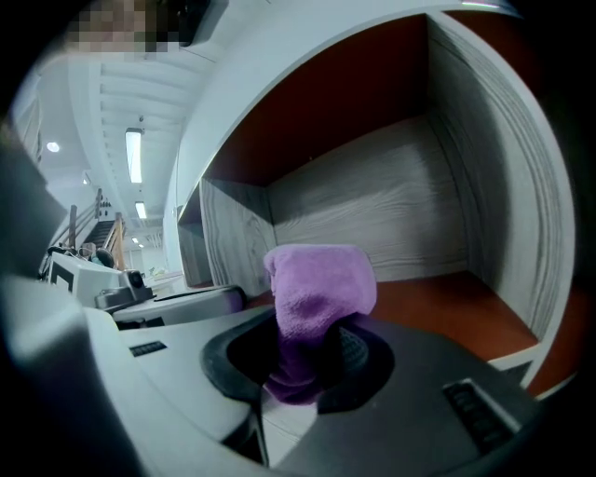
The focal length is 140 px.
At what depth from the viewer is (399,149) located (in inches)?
5.34

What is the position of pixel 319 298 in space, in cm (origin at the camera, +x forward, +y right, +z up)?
(7.4, 1.1, -3.5)

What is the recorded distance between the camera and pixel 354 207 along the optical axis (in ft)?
0.593

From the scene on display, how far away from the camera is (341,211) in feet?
0.633

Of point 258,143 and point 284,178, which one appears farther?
point 284,178

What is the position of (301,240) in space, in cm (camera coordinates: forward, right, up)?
(24.1, 0.2, -0.8)

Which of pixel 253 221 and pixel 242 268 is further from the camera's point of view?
pixel 253 221

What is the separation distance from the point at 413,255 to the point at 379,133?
6.43 inches

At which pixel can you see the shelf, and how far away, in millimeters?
(373,204), 165 millimeters

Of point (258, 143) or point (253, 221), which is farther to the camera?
point (253, 221)

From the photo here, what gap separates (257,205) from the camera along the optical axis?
25.5 cm

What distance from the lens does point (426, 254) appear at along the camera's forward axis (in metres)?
0.132

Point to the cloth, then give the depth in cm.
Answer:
(321,284), 7.8 cm

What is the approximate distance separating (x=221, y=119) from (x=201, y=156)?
0.238 meters

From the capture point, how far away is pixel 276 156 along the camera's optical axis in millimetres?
182

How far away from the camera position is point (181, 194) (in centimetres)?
90.5

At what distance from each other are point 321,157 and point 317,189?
0.169 feet

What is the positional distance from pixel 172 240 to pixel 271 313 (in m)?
1.869

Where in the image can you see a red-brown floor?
(437, 302)

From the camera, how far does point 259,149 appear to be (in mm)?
159
